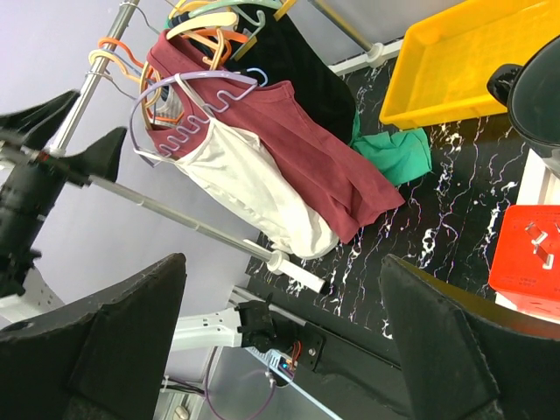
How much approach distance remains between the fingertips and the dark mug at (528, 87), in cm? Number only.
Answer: 12.5
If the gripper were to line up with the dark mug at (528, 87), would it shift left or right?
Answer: right
